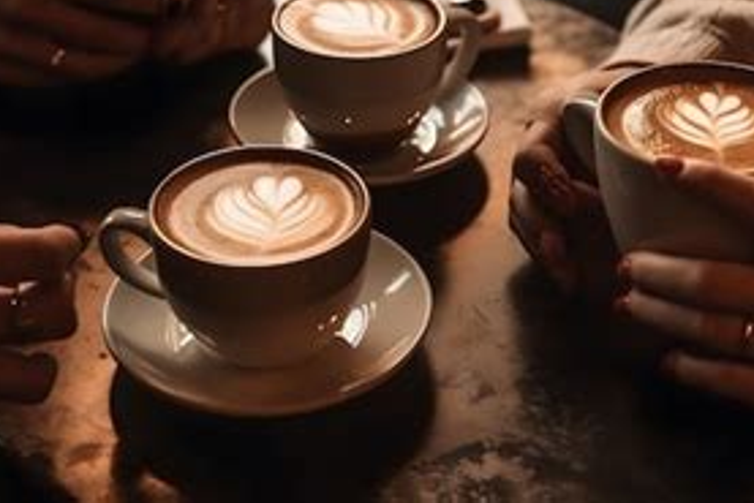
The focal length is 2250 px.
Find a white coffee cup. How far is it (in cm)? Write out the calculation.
Position in the image: (251, 251)
Edges: (99, 243), (366, 254)
Apparent span = √((366 − 99)² + (254 − 243)²) = 267 px
Actual span ≈ 12.5 cm
Depth = focal length × actual span / apparent span = 2250 × 12.5 / 267 = 105.3 cm
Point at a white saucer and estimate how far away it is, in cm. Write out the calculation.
Position in the image: (276, 387)
Edges: (123, 365), (428, 324)
Apparent span = √((428 − 123)² + (365 − 324)²) = 308 px
Actual span ≈ 14.8 cm
Depth = focal length × actual span / apparent span = 2250 × 14.8 / 308 = 108.1 cm
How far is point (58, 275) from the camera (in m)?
1.06
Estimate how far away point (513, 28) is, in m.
1.39
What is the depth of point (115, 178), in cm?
125.0
